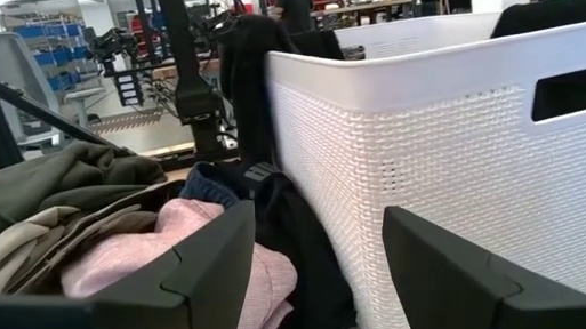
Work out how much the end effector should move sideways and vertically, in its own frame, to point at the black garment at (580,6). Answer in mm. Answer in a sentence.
Aligning the claw with the black garment at (580,6) in the gripper's frame takes 244 millimetres right and 73 millimetres up.
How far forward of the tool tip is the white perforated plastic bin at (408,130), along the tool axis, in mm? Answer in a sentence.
Projected onto the approach axis, the distance from the fingertips to the white perforated plastic bin at (408,130) comes to 71 millimetres.
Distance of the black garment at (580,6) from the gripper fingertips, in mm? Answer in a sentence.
The Euclidean distance from the gripper fingertips to the black garment at (580,6) is 353 millimetres.
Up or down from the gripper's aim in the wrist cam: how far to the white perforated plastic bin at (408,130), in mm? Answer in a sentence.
In the gripper frame, the vertical correction needed to align with the white perforated plastic bin at (408,130) is 11 millimetres up.
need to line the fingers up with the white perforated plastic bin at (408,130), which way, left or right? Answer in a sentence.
The white perforated plastic bin at (408,130) is positioned to the gripper's right.
